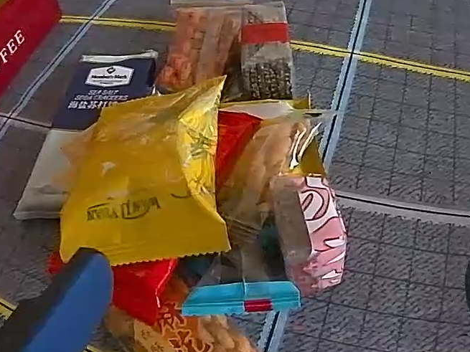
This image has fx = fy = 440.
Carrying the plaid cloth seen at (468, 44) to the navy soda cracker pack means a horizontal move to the left in the frame.
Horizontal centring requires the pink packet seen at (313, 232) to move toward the left.
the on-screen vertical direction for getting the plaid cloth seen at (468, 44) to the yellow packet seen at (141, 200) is down
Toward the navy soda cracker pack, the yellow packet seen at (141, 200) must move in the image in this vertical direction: up.
